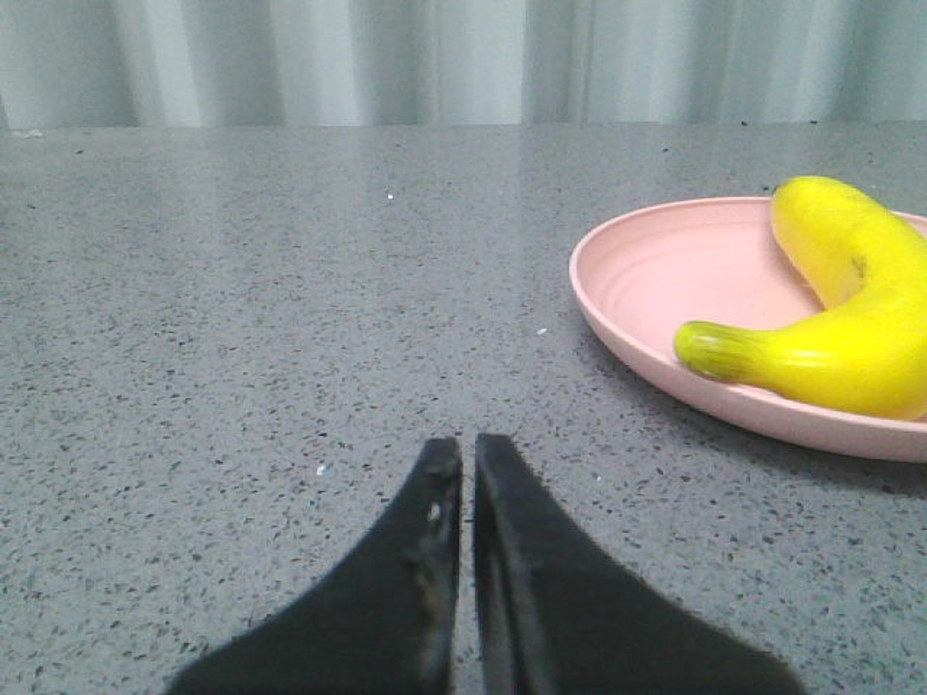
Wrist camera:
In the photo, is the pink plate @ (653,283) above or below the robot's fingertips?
above
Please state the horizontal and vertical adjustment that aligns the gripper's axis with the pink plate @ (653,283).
right by 9.0 cm, down by 2.8 cm
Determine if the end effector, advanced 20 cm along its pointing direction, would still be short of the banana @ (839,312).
nope
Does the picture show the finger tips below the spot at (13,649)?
nope
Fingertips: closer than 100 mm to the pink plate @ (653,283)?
nope
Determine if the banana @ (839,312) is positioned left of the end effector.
nope
